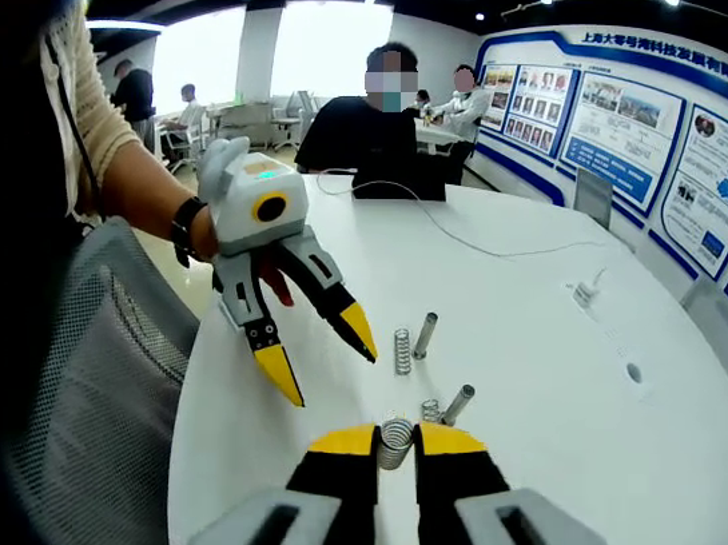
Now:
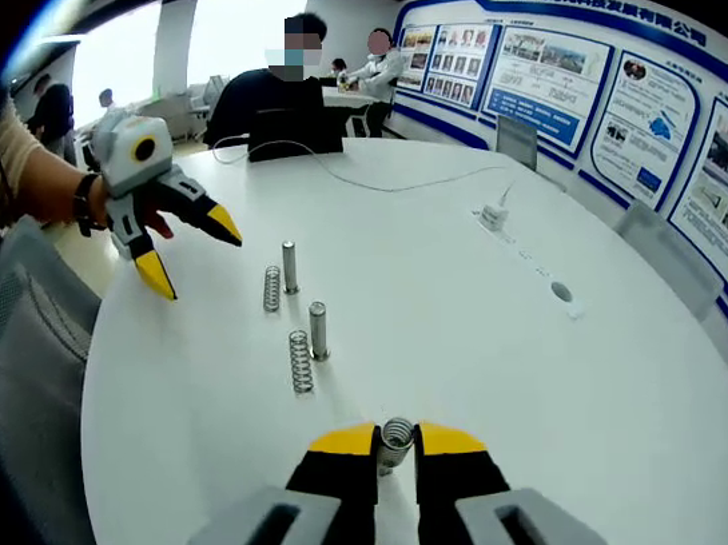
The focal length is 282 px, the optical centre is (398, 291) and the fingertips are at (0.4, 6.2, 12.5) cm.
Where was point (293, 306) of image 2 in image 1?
[422, 371]
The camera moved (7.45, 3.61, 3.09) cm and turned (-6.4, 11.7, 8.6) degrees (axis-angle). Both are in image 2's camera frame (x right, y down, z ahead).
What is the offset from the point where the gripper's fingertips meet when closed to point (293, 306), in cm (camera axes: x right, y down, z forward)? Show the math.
Match in image 1: (422, 371)
Lens distortion: too large to triangulate
Estimated depth: about 25.5 cm
Right of the camera: about -10.0 cm
Down from the camera: about 1.4 cm
From the fingertips = (right, down, depth) - fingertips = (-10.0, 1.4, 25.5) - (0.4, 6.2, 12.5) = (-10.4, -4.8, 13.0) cm
Is that point where the fingertips would close? no
